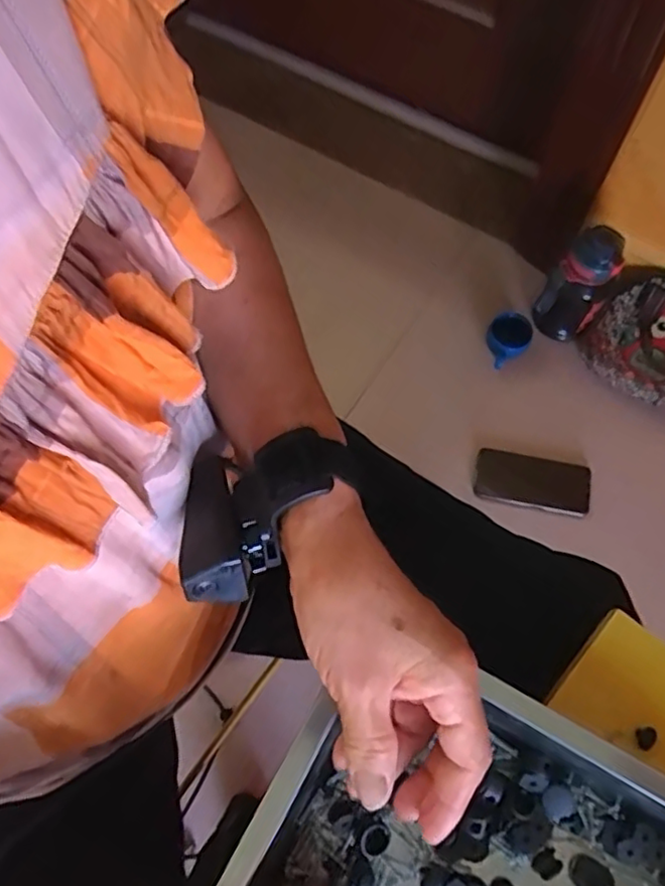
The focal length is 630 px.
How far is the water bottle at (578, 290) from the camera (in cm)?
89.1
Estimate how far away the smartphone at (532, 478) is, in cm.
90.0
